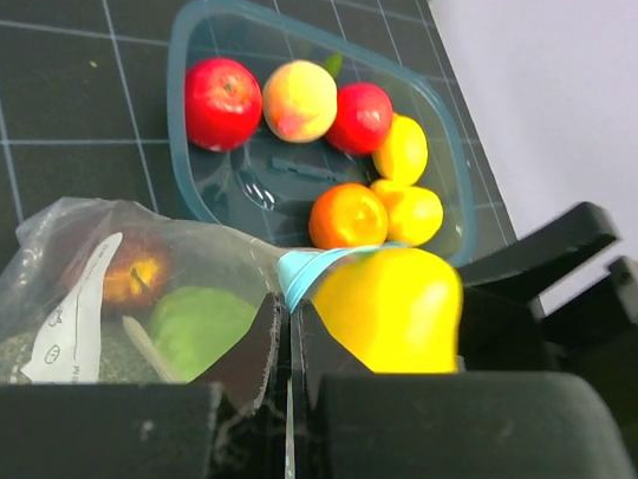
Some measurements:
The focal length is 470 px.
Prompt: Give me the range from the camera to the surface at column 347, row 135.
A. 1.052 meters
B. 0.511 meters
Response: B

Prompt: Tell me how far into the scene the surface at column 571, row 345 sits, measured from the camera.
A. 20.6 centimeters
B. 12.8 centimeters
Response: A

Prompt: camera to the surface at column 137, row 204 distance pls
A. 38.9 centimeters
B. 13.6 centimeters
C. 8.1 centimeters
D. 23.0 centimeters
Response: A

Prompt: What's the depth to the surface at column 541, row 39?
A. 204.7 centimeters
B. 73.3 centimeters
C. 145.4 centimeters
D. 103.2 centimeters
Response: B

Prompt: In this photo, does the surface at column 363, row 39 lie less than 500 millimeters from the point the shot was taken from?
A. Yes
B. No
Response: B

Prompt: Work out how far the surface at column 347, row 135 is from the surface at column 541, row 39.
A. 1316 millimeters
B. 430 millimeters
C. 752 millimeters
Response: B

